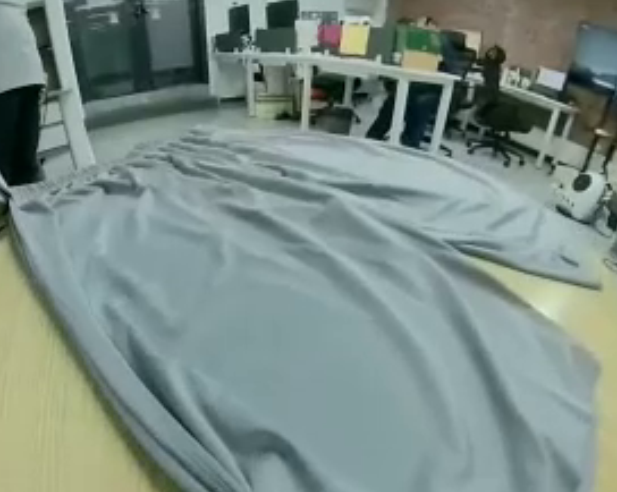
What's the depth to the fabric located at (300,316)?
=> The camera is 0.6 ft from the fabric located at (300,316).
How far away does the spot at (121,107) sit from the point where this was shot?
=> Estimated at 14.5 ft.
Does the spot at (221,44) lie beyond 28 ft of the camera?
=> No
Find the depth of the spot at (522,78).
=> 13.2 ft from the camera.
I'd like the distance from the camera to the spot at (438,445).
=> I'd say 0.4 ft.
